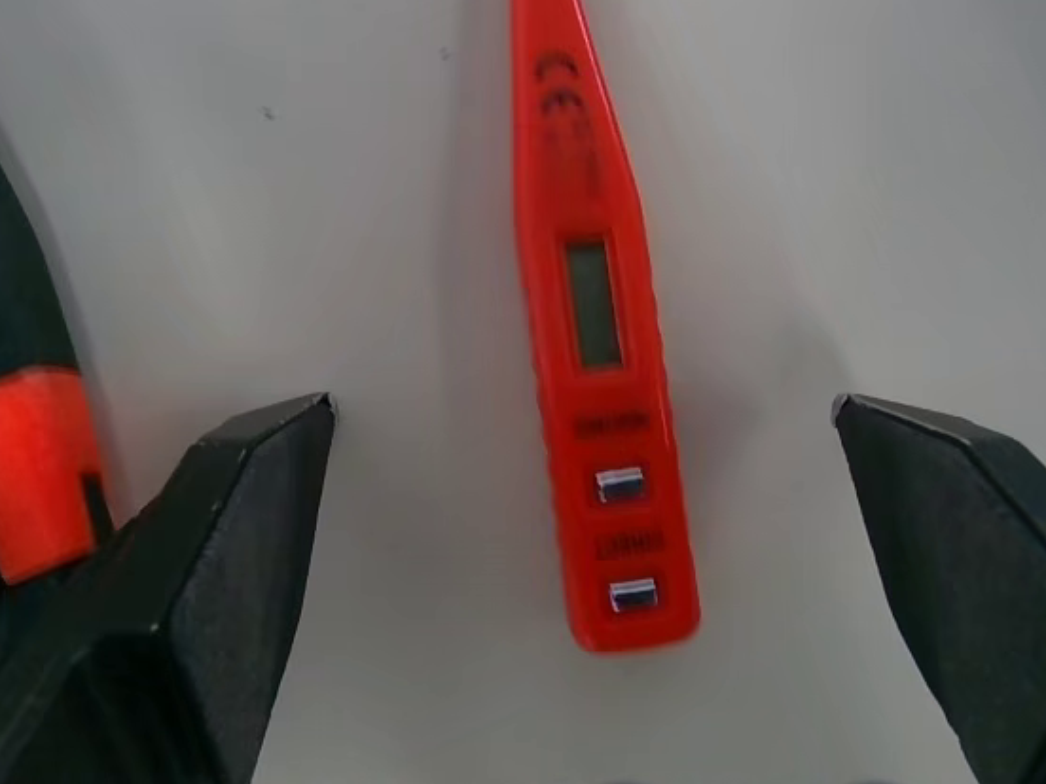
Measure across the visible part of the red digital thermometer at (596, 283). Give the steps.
Real span ≈ 1.6 cm
Endpoints: (526, 293), (650, 276)
Apparent span = √((650 − 526)² + (293 − 276)²) = 125 px
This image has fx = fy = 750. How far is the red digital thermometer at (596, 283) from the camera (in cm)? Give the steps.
Depth = focal length × real span ÷ apparent span = 750 × 1.6 ÷ 125 = 9.6 cm
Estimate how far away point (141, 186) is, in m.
0.102
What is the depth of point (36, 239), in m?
0.102
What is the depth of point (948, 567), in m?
0.077
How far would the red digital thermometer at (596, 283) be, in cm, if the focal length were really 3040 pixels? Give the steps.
Depth = focal length × real span ÷ apparent span = 3040 × 1.6 ÷ 125 = 38.9 cm
